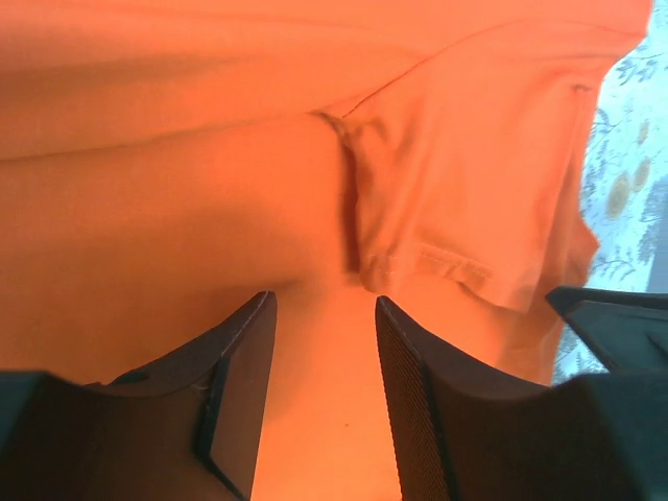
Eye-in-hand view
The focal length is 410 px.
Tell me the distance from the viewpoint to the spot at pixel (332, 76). 14 cm
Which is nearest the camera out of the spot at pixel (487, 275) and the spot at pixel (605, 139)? the spot at pixel (487, 275)
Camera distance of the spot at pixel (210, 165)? 13 cm
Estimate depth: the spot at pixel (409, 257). 18 cm
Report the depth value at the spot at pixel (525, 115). 21 cm
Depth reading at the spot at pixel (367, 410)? 21 cm
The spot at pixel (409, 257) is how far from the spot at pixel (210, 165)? 9 cm
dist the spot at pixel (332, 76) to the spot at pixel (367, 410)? 16 cm
